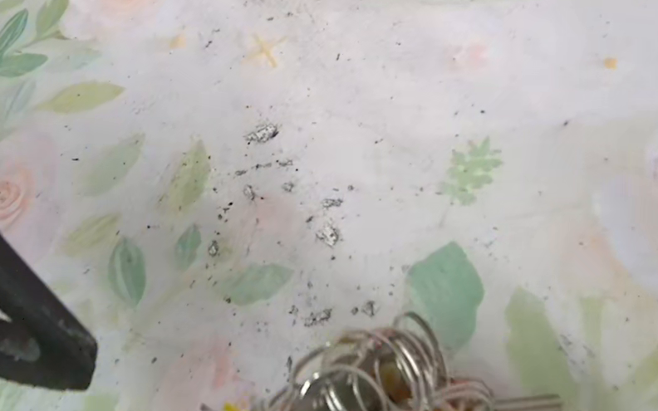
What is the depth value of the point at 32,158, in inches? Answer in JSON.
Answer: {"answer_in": 12.6}
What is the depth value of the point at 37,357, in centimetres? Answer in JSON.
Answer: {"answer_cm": 12.5}
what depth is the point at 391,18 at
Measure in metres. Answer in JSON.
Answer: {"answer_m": 0.318}
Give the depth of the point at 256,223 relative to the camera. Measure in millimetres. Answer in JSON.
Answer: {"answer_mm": 268}
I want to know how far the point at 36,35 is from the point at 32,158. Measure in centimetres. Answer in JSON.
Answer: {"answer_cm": 11.6}
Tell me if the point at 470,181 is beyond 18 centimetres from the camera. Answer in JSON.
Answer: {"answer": true}
